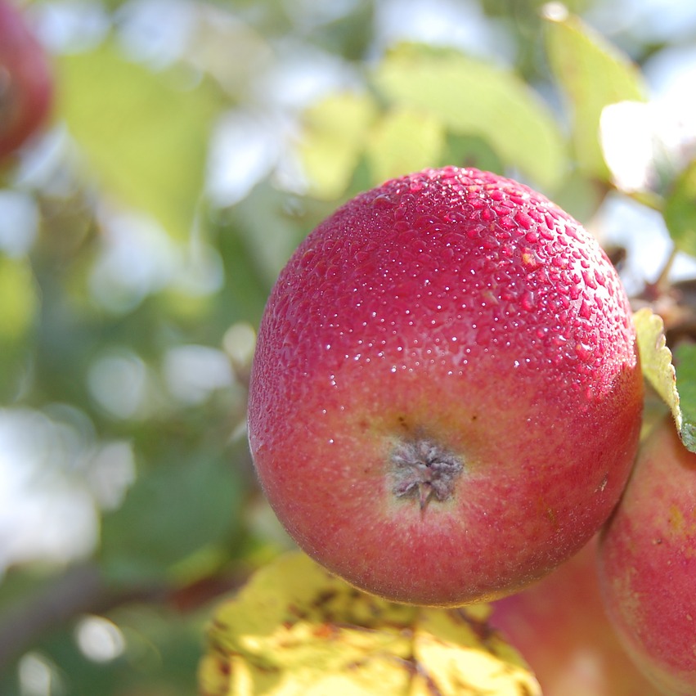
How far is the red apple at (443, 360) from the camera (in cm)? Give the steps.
Edge pixels: (443, 167), (443, 605)
Physical size ≈ 7.8 cm
Size in pixels = 605 − 167 = 438 px
Focal length ≈ 2130 px
Depth = focal length × physical size / size in pixels = 2130 × 7.8 / 438 = 37.9 cm
